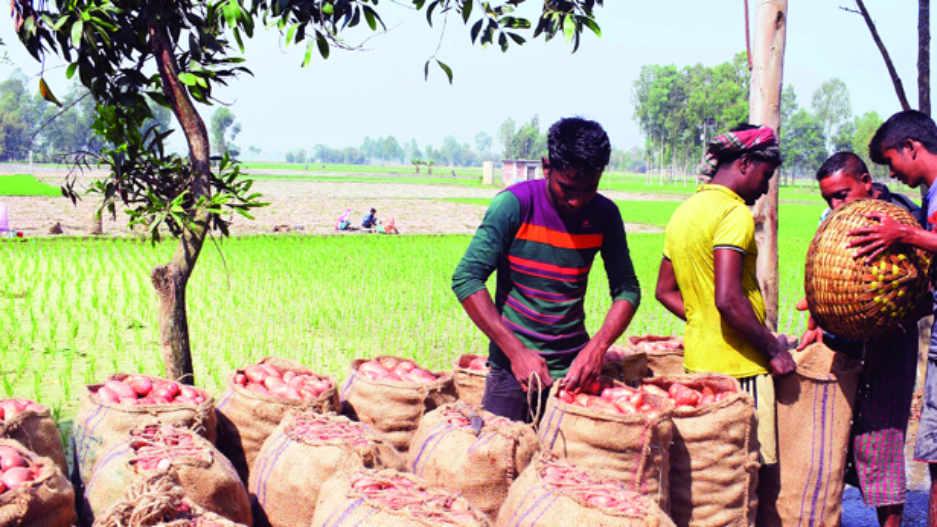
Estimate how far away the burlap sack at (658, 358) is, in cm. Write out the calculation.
Edge pixels: (629, 343), (683, 343)
True size ≈ 27.7 cm
Size in the image = 683 - 629 = 54 px
Focal length ≈ 880 px
Distance = focal length × true size / size in the image = 880 × 27.7 / 54 = 451.4 cm
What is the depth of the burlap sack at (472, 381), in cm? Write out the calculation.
Edge pixels: (473, 353), (465, 403)
True size ≈ 24.9 cm
Size in the image = √((473 - 465)² + (403 - 353)²) = 51 px
Distance = focal length × true size / size in the image = 880 × 24.9 / 51 = 429.6 cm
